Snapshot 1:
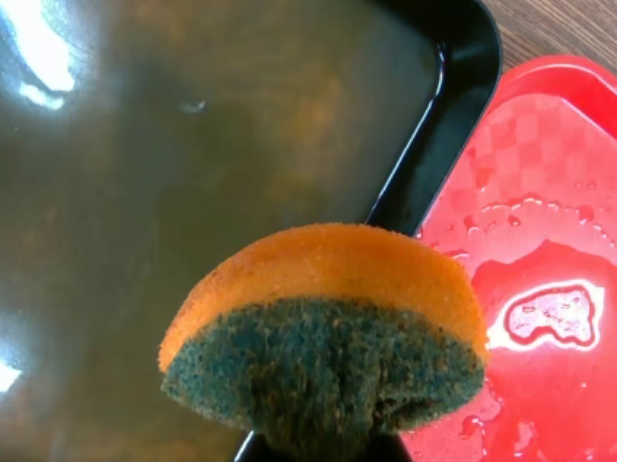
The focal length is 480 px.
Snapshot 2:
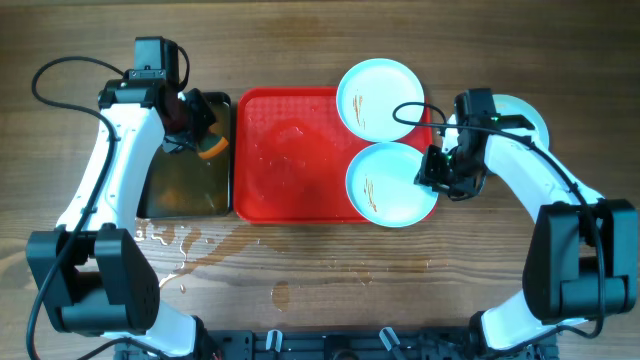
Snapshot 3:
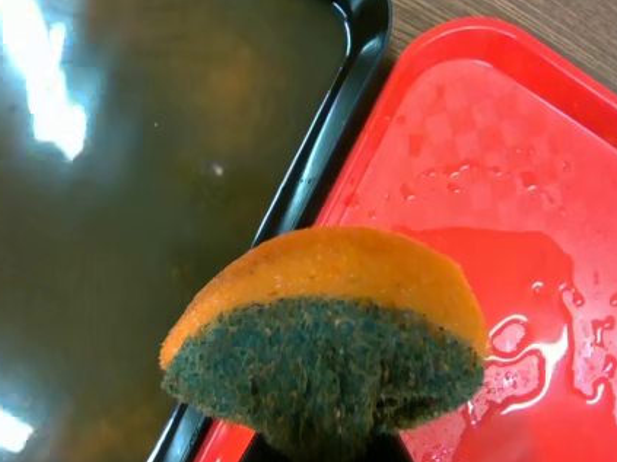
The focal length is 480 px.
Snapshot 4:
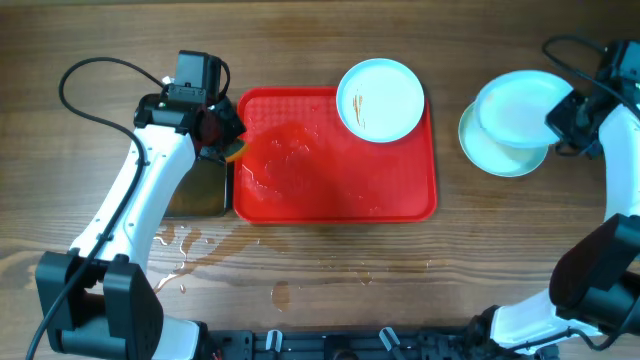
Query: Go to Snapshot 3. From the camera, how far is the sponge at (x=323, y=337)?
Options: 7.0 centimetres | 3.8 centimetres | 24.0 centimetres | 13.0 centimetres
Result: 7.0 centimetres
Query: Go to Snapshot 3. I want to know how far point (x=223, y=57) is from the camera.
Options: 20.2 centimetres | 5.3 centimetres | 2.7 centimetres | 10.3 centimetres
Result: 20.2 centimetres
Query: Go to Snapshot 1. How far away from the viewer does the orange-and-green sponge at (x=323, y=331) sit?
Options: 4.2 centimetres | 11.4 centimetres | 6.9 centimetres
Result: 6.9 centimetres
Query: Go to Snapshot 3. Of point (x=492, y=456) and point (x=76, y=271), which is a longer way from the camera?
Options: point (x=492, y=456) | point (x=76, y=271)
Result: point (x=492, y=456)
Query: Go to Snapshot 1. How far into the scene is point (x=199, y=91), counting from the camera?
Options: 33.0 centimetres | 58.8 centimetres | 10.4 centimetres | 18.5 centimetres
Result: 18.5 centimetres
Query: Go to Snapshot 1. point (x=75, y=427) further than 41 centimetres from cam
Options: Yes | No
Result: No
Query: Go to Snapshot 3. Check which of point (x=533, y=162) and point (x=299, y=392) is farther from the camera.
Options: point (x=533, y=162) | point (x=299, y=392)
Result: point (x=533, y=162)
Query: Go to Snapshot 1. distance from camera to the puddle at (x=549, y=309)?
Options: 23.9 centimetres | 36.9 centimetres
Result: 23.9 centimetres
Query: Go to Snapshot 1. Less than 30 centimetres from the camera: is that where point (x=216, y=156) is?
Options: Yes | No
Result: Yes
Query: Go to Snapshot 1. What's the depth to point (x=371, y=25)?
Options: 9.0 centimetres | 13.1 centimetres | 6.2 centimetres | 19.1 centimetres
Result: 19.1 centimetres
